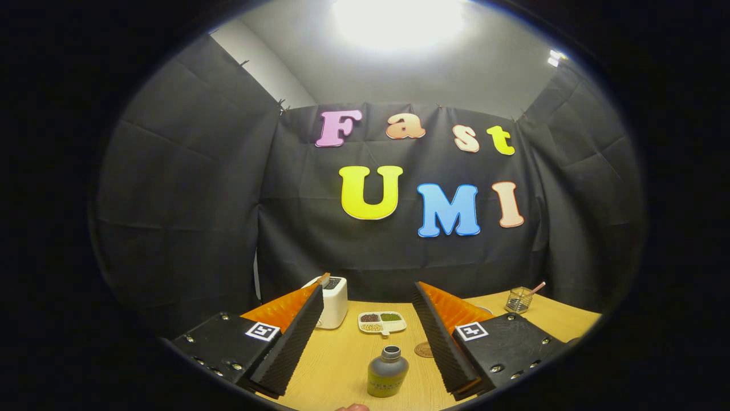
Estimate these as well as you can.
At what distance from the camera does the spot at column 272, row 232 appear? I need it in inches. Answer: 32.6
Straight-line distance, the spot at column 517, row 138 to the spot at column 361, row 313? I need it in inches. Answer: 67.1
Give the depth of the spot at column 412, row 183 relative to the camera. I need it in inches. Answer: 36.0
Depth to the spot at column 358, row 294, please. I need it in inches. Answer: 30.5
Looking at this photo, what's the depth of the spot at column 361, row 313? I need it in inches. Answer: 22.6
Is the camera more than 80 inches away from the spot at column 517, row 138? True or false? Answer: False.
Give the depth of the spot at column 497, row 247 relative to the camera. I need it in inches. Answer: 32.3
